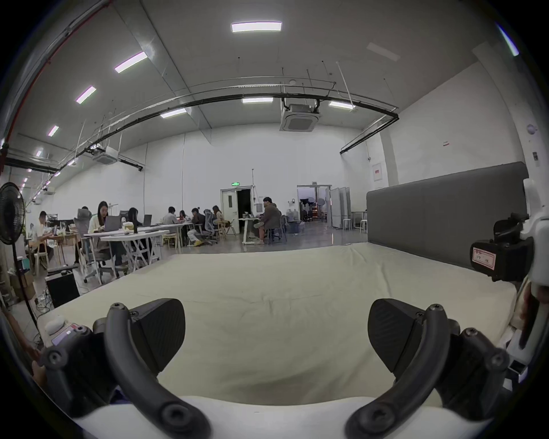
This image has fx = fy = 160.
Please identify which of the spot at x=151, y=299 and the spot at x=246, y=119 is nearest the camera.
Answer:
Pretty sure it's the spot at x=151, y=299.
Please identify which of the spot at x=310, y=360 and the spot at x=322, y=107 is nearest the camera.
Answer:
Pretty sure it's the spot at x=310, y=360.
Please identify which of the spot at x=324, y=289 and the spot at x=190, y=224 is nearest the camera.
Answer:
Pretty sure it's the spot at x=324, y=289.
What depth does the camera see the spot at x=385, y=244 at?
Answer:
It's 118.5 centimetres away.
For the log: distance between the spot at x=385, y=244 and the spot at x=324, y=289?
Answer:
Around 92.4 centimetres, point to point.
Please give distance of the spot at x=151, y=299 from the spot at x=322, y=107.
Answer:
Around 787.4 centimetres, point to point.
